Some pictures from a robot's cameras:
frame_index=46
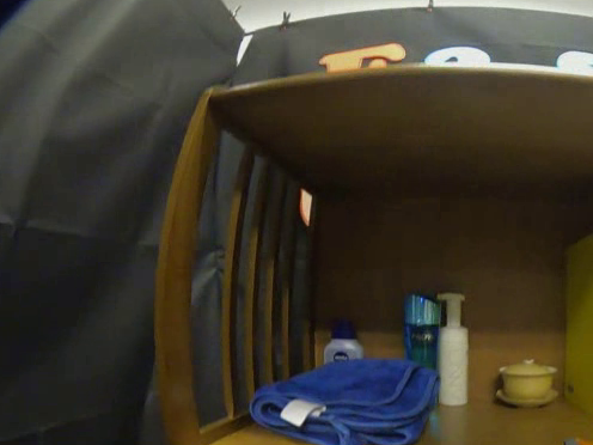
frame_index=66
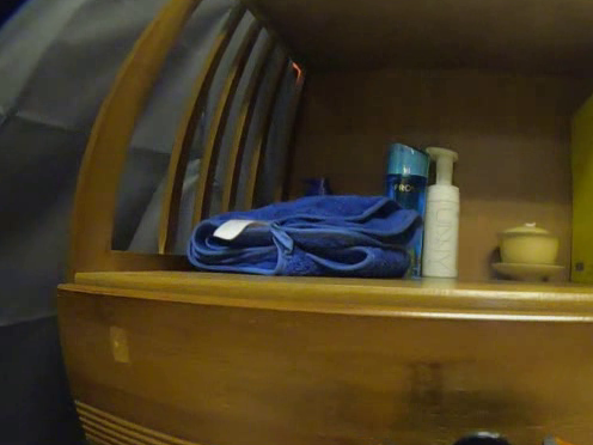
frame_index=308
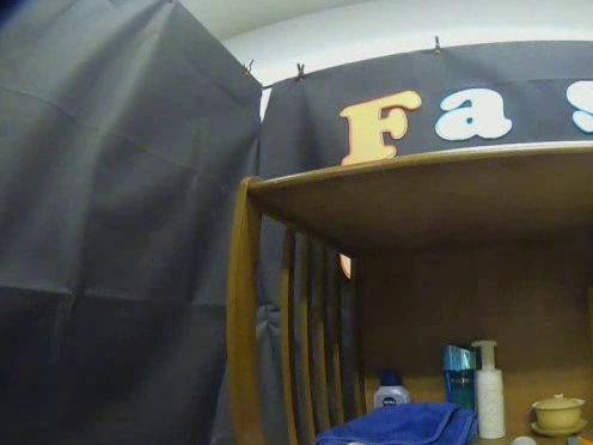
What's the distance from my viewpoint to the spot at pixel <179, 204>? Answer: Maybe 107.7 cm.
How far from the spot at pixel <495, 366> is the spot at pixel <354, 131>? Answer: ~96.4 cm
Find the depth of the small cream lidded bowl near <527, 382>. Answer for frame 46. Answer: I'd say 42.1 cm.
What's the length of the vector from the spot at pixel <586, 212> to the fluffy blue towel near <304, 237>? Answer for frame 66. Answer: Around 34.6 cm, point to point.
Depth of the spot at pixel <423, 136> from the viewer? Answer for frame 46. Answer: 44.8 cm.
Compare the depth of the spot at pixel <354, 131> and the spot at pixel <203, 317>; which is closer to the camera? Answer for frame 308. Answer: The spot at pixel <203, 317> is the nearer one.
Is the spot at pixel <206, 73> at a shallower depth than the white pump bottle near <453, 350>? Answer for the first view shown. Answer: Nope.
